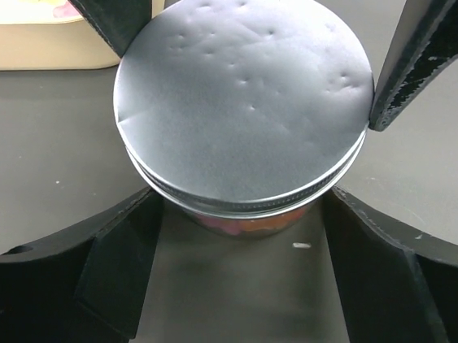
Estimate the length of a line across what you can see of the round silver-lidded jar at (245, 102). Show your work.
Real size ~ 8.1 cm
Endpoints: (158, 15), (329, 186)
Size in pixels = sqrt((329 - 158)**2 + (186 - 15)**2) = 242 px
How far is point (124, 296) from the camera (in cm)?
10.3
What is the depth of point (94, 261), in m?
0.083
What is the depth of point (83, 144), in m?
0.164
